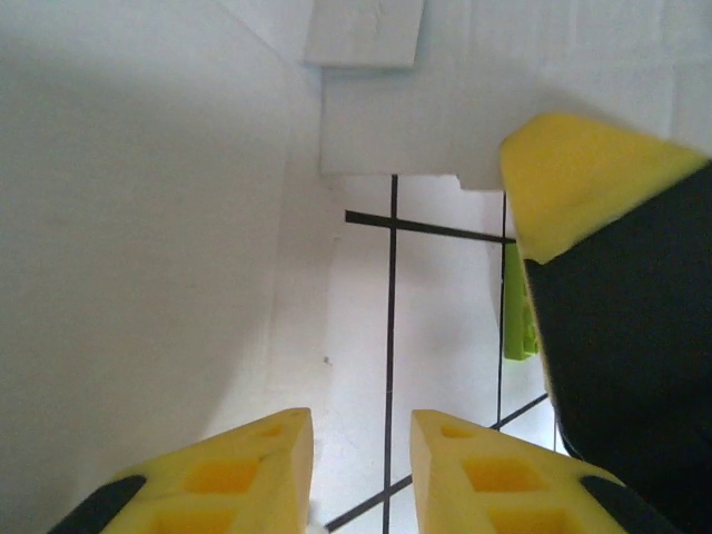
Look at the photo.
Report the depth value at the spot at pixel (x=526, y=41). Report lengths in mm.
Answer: 105 mm
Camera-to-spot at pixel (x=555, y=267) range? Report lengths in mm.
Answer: 82 mm
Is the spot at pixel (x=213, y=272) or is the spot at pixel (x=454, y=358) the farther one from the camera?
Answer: The spot at pixel (x=454, y=358)
